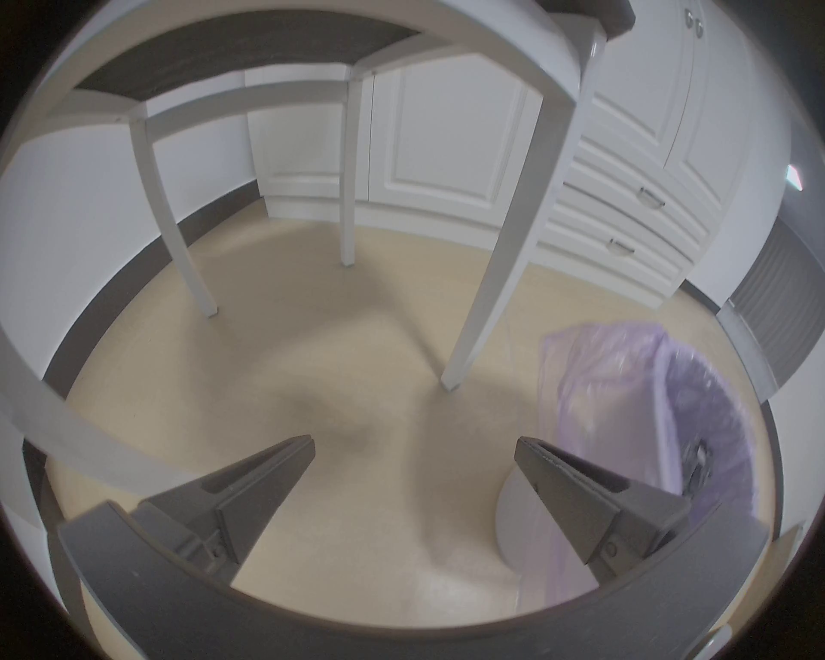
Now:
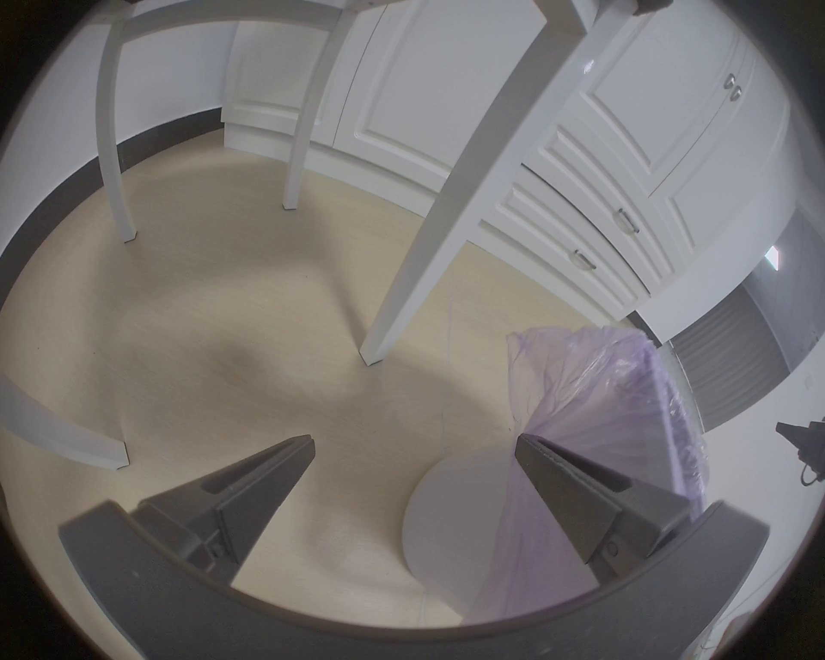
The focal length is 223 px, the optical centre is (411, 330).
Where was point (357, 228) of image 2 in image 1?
[410, 270]
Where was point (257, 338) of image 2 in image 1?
[354, 383]
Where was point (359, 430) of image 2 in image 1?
[451, 446]
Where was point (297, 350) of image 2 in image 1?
[389, 387]
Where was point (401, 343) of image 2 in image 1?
[473, 367]
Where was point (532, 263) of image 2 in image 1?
[575, 262]
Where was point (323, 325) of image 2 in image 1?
[405, 363]
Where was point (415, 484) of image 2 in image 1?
[504, 487]
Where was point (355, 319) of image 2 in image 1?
[430, 353]
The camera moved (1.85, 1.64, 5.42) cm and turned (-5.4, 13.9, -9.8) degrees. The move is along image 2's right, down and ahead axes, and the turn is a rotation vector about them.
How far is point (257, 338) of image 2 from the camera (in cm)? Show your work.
Match in image 1: (354, 383)
Lens distortion: too large to triangulate
Depth ≈ 23.5 cm
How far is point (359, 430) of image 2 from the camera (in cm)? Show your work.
Match in image 1: (451, 446)
Lens distortion: too large to triangulate
Depth ≈ 23.3 cm
